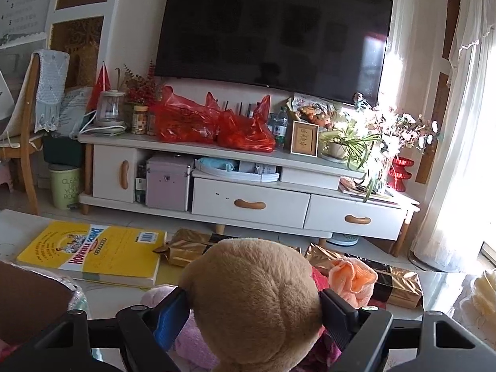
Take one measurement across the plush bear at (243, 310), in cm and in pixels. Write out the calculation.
Real size ≈ 5.5 cm
Opposite edges: (198, 328), (315, 283)
Apparent size = √((315 − 198)² + (328 − 283)²) = 125 px
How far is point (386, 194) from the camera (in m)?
1.485
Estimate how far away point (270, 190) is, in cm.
137.5
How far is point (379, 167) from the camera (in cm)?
143.0
